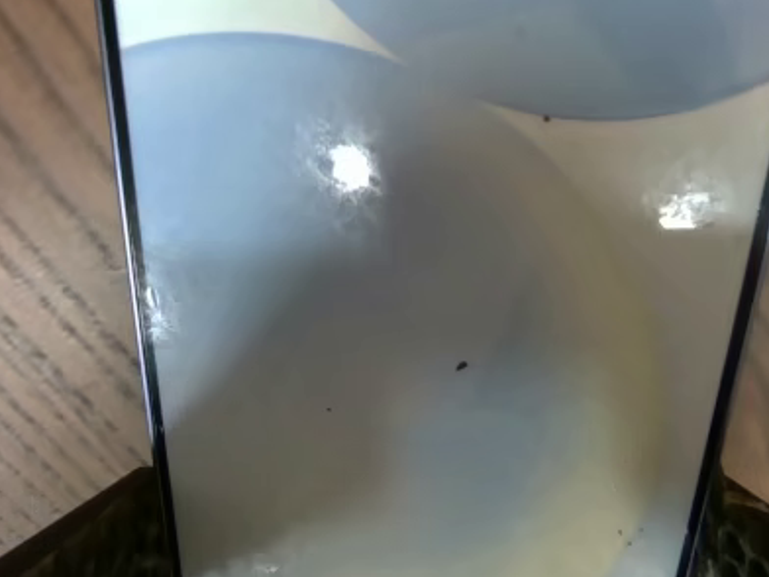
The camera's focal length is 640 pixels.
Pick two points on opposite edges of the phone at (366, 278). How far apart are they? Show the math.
Real span ≈ 7.6 cm
Opposite edges: (132, 278), (758, 278)
Apparent span = 758 − 132 = 626 px
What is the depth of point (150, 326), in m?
0.08
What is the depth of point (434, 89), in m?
0.07
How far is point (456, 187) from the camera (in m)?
0.07
